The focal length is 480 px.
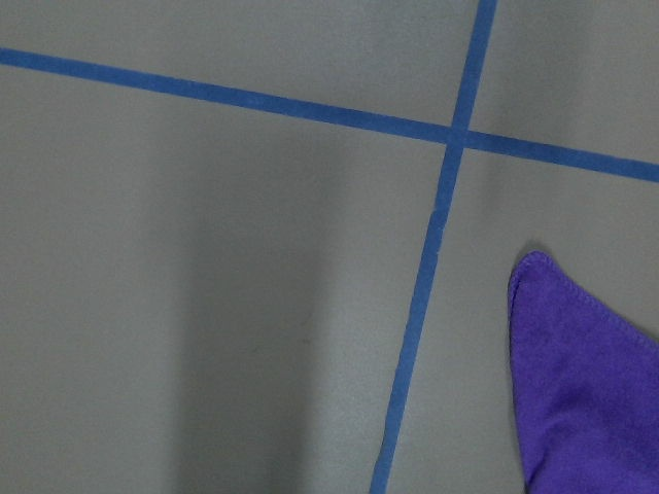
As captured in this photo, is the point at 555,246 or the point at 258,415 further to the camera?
the point at 258,415

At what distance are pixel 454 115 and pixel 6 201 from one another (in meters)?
0.281

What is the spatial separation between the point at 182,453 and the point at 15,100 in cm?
24.7

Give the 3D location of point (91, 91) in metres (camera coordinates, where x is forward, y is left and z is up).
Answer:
(0.288, 0.145, 0.094)

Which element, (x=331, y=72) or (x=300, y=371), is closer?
(x=331, y=72)

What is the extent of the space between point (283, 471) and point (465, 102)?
9.90 inches

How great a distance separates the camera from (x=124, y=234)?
0.296 metres

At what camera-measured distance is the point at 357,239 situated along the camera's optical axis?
283 millimetres

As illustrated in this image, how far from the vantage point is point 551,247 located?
0.273m

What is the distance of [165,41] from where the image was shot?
28.0cm

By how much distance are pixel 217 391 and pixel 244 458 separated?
4.7 cm

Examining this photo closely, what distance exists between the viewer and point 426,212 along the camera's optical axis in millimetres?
277

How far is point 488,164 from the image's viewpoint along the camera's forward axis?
0.270m

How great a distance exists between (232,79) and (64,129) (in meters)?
0.110

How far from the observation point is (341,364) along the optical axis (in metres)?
0.293

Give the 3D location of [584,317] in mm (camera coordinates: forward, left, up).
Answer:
(273, -145, -41)

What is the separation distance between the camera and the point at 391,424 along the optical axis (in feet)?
0.964

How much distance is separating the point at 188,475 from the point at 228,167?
20.2cm

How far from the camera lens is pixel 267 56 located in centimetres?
27.5

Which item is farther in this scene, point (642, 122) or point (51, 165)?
point (51, 165)

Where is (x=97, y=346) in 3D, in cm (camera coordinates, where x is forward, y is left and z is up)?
(30.7, 15.1, -6.5)
